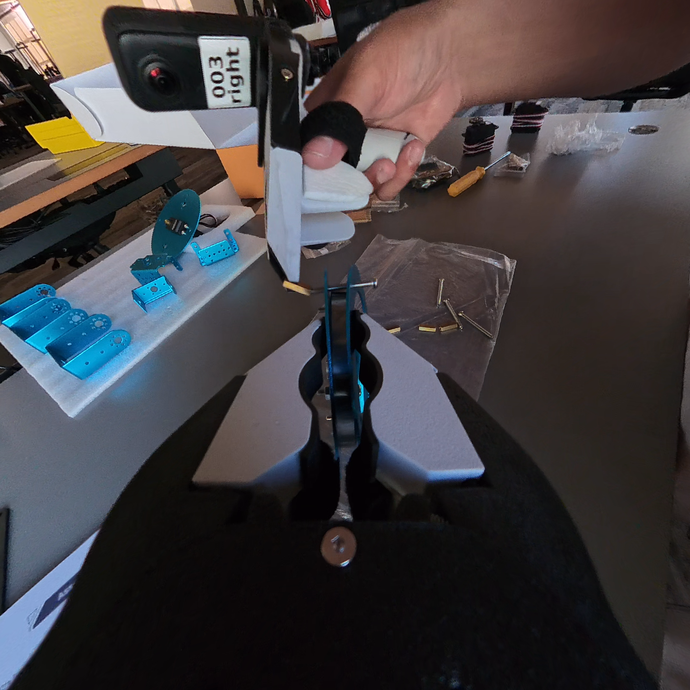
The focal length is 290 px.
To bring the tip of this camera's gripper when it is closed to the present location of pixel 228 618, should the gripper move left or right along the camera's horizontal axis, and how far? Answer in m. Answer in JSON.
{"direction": "left", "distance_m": 0.017}

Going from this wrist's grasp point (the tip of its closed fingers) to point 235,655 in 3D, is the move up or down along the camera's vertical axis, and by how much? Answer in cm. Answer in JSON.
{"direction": "down", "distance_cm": 5.6}

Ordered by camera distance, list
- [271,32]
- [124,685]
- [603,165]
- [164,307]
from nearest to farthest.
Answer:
[124,685], [271,32], [164,307], [603,165]

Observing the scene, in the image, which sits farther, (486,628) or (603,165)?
(603,165)

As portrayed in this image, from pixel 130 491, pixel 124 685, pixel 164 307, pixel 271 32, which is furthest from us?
pixel 164 307

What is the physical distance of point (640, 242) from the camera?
293 millimetres

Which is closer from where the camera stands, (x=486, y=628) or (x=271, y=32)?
(x=486, y=628)

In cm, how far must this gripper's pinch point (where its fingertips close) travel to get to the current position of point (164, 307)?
31.7

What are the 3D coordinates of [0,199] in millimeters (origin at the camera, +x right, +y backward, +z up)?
(-1050, -883, 443)

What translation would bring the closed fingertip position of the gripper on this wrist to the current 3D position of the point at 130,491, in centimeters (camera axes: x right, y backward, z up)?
(-4.6, 9.1, -4.6)

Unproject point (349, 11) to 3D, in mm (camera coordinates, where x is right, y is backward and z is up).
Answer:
(28, -1671, 1926)

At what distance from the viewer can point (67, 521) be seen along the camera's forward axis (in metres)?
0.222

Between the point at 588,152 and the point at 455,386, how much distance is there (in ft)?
1.801

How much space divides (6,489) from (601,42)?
55.0 centimetres

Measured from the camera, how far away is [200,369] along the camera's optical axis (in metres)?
0.297

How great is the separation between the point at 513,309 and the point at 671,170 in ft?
1.051

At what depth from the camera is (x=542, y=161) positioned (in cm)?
43.1

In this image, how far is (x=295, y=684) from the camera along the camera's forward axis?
37mm

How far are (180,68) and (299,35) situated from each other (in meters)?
0.080

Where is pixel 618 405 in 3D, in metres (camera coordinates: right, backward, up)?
(0.190, -0.201, -0.042)

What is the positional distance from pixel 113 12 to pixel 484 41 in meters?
0.208

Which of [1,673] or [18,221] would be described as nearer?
[1,673]

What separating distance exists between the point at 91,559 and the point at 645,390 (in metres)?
0.298

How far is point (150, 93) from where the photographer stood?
179 millimetres

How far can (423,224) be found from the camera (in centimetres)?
38.5

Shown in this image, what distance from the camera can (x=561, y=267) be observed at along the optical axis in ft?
0.955

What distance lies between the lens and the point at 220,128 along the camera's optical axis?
55.4cm
